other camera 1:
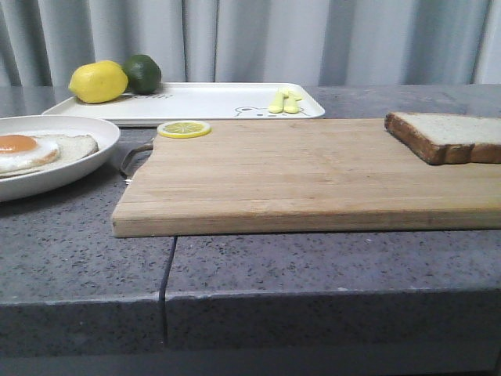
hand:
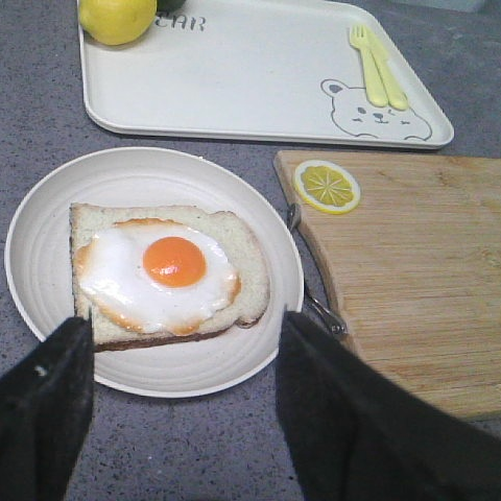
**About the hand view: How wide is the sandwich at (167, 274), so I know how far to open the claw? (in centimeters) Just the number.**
13.4

